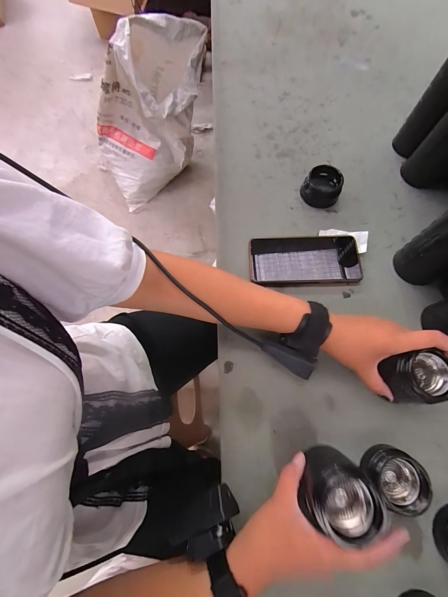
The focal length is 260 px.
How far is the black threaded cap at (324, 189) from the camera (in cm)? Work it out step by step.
Opposite edges: (321, 164), (321, 209)
True span ~ 7.3 cm
Apparent span = 209 - 164 = 45 px
Depth = focal length * true span / apparent span = 260 * 7.3 / 45 = 42.2 cm
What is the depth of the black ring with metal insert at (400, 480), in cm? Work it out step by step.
Opposite edges: (375, 444), (421, 514)
True span ~ 9.4 cm
Apparent span = sqrt((421 - 375)**2 + (514 - 444)**2) = 84 px
Depth = focal length * true span / apparent span = 260 * 9.4 / 84 = 29.1 cm
